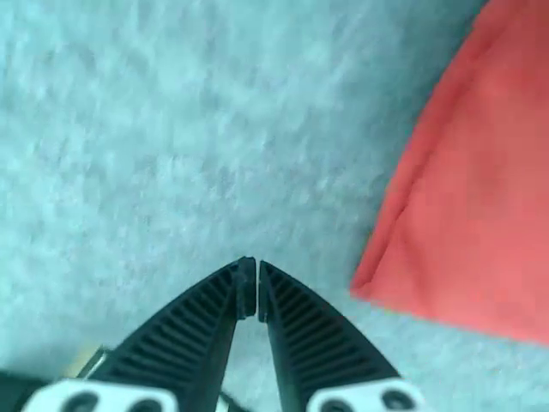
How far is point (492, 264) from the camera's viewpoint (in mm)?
170

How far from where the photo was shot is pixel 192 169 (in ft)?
0.587

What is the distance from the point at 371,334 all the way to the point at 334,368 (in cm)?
15.4

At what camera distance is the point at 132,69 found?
15.7 cm

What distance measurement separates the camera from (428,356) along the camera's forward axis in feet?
0.766

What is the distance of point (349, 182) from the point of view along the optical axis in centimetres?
17.5

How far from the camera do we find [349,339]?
9.4cm

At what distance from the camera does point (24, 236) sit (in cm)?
21.1

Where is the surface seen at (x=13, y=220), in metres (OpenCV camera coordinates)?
(-0.143, 0.007, 0.206)

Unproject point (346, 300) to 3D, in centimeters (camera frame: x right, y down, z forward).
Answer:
(3.6, 5.3, 21.5)

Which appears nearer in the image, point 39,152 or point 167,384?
point 167,384

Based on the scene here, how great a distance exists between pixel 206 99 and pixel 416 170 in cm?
9.1

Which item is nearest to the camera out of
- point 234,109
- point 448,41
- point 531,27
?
point 531,27

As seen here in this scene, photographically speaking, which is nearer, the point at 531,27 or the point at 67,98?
the point at 531,27

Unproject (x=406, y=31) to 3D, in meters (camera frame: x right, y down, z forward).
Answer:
(0.045, -0.063, 0.140)

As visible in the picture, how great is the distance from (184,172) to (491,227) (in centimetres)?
13.5

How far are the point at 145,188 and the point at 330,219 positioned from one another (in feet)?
0.298

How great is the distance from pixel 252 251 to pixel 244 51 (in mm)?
99

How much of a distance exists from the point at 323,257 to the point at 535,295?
0.098 m

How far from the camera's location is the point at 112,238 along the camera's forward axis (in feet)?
0.676

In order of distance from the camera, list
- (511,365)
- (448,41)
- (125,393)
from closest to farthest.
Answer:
(125,393) → (448,41) → (511,365)

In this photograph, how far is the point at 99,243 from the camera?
0.686ft

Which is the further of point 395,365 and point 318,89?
point 395,365
